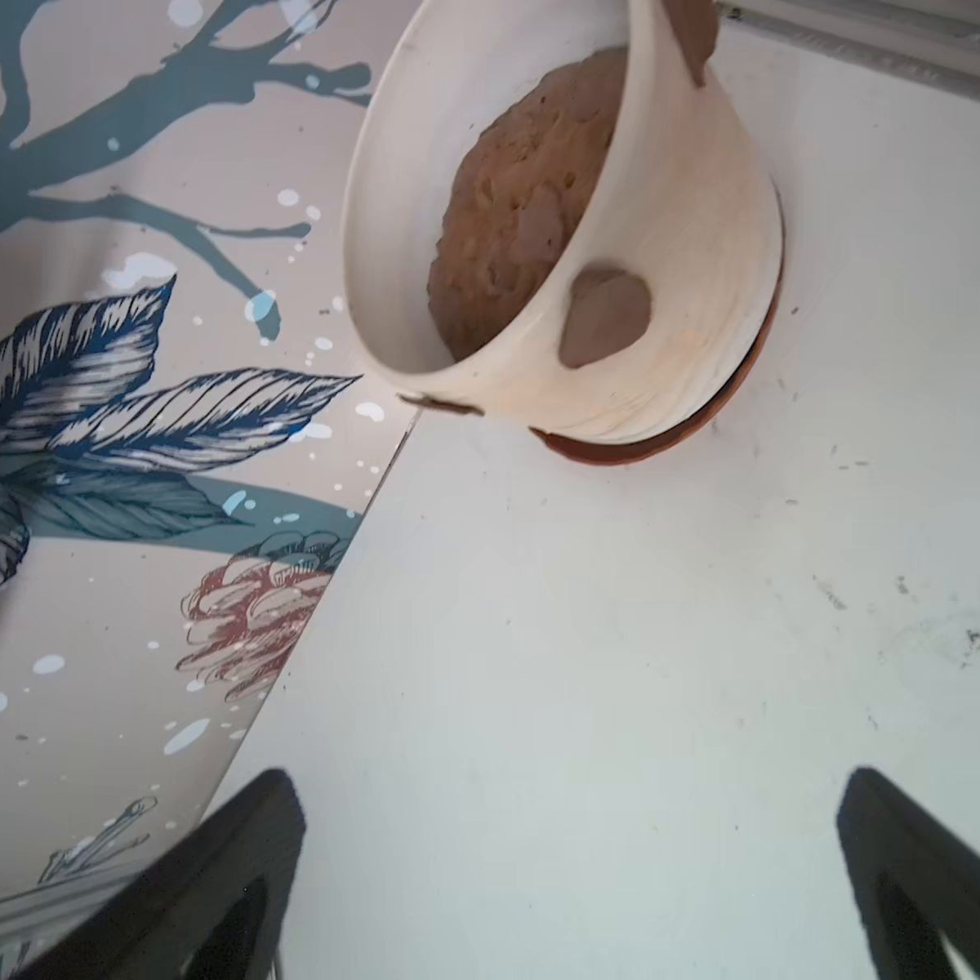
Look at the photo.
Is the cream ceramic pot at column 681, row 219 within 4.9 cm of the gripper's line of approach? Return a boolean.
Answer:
false
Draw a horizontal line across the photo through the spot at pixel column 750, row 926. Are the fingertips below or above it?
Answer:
above
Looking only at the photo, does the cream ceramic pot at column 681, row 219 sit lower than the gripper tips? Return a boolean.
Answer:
false
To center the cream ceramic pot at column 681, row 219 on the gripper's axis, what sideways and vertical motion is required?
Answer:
right 4.2 cm, up 7.8 cm
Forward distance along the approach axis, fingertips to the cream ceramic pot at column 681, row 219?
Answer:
17.2 cm
